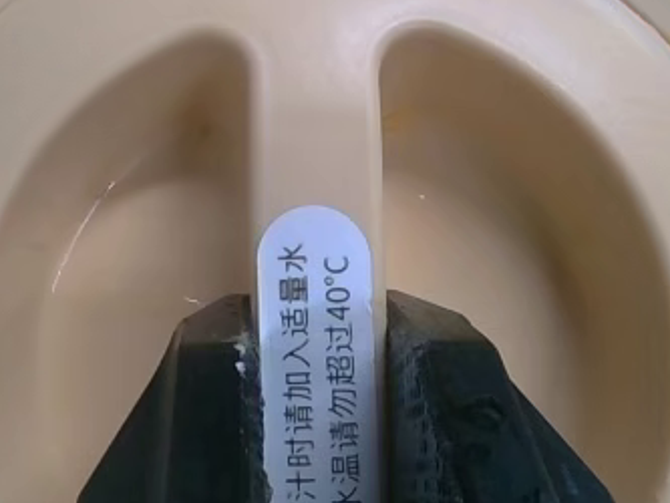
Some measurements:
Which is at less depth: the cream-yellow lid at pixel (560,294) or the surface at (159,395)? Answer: surface at (159,395)
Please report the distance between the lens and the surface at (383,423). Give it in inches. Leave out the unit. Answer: 3
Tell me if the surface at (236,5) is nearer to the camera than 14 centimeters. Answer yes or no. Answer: yes
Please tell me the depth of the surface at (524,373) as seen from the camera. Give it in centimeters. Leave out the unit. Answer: 12
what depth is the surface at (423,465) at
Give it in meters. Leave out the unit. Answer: 0.07
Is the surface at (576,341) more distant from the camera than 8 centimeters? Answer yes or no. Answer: yes
